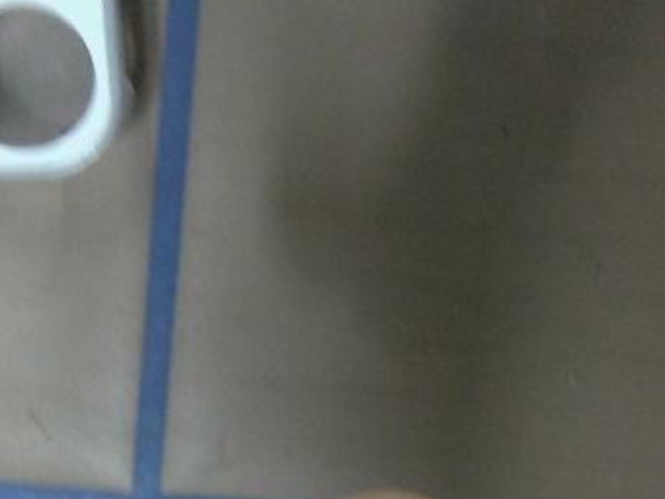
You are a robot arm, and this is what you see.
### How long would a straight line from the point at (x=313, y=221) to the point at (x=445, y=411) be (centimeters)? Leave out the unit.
7.9

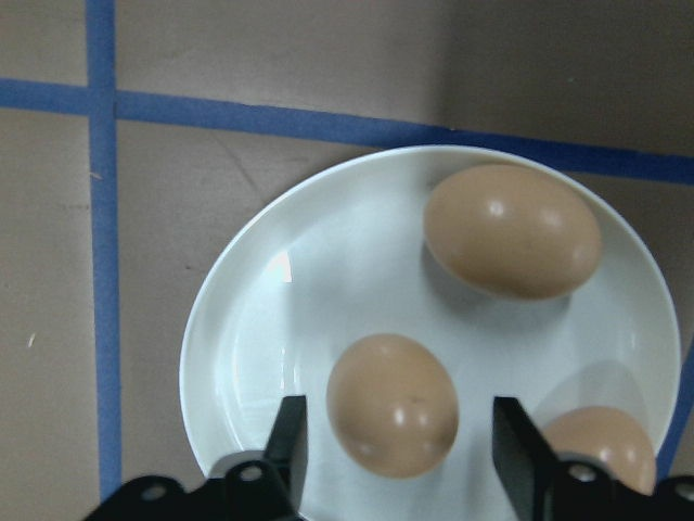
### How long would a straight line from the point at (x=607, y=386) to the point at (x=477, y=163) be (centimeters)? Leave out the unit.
10.7

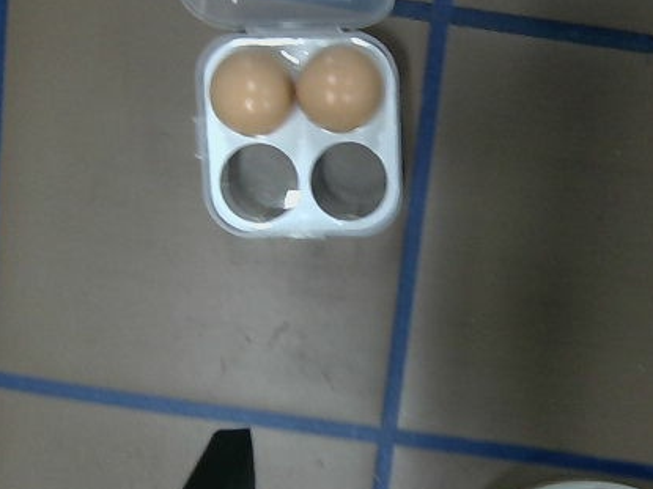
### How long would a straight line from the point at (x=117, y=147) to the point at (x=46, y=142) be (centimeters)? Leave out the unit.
4.0

